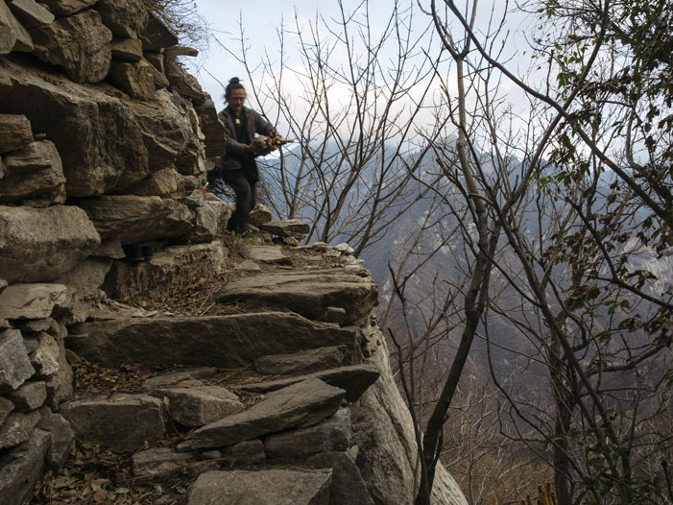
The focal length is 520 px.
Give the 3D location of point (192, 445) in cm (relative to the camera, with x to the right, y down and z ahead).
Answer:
(-70, 94, 255)

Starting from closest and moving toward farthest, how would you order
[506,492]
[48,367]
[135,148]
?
1. [48,367]
2. [135,148]
3. [506,492]

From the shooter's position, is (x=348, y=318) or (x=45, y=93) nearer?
(x=45, y=93)

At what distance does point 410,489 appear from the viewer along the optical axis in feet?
10.8

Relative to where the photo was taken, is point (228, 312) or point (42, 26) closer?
point (42, 26)

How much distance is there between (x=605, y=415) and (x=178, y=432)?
226 cm

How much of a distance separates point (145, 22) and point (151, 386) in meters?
3.05

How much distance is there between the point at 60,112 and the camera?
123 inches

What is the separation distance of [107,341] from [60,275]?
1.60ft

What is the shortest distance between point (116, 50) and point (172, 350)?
221cm

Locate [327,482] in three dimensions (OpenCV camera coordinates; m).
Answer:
(-0.04, 1.05, 2.38)

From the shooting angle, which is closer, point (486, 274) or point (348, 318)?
point (486, 274)

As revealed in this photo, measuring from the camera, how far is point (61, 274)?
3.21m

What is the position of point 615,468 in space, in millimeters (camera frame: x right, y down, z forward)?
(1584, 1227, 2899)

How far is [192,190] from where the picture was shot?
4969 mm

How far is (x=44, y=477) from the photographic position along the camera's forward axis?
7.90ft

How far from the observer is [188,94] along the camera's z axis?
17.9 ft

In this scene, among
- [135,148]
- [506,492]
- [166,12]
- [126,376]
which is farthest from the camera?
[506,492]

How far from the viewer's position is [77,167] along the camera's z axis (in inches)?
132

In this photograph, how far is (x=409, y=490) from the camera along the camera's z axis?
3.27 m

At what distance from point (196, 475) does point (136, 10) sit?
331cm

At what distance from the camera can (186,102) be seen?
5411 millimetres

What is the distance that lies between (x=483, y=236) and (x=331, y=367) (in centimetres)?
130
